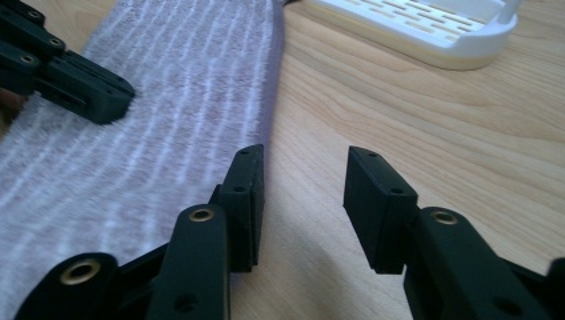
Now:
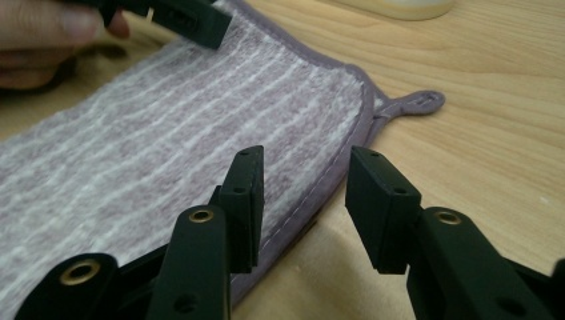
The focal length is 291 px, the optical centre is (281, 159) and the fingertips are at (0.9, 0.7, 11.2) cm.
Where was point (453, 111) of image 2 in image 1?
[494, 179]
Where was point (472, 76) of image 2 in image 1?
[516, 140]
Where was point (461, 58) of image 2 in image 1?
[504, 117]
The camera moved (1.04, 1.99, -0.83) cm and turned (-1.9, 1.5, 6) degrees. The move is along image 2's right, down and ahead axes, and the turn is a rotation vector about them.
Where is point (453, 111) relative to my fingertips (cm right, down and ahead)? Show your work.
In image 1: (494, 179)
Lens distortion: small
Without the rotation = (494, 179) rotated by (1.9, -1.5, -6) degrees = (483, 148)
Parallax in y = 148 - 111 = 37 px
Pixels from centre = 148 - 159 = -11 px
Depth = (focal length * move down - pixels from centre * move ahead) / parallax = (291 * 1.99 - (-11) * (-0.83)) / 37 = (579.09 - 9.13) / 37 = 569.96 / 37 = 15.4 cm
Right of the camera = (x - centre x) * depth / focal length = (453 - 281) * 15.4 / 291 = 9.1 cm
Down from the camera = (y - centre y) * depth / focal length = (111 - 159) * 15.4 / 291 = -2.5 cm
From the fingertips = (right, down, depth) - fingertips = (9.1, -2.5, 15.4) - (0.9, 0.7, 11.2) = (8.2, -3.2, 4.2) cm
If I closed now, would that point be between the fingertips? no
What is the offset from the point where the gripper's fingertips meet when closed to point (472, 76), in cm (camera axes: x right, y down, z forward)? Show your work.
In image 1: (516, 140)
Lens distortion: small
Without the rotation = (516, 140) rotated by (1.9, -1.5, -6) degrees = (501, 107)
Parallax in y = 107 - 76 = 31 px
Pixels from centre = 107 - 159 = -52 px
Depth = (focal length * move down - pixels from centre * move ahead) / parallax = (291 * 1.99 - (-52) * (-0.83)) / 31 = (579.09 - 43.16) / 31 = 535.93 / 31 = 17.3 cm
Right of the camera: about 11.5 cm
Down from the camera: about -5.0 cm
From the fingertips = (right, down, depth) - fingertips = (11.5, -5.0, 17.3) - (0.9, 0.7, 11.2) = (10.6, -5.7, 6.1) cm
If I closed now, would that point be between the fingertips? no
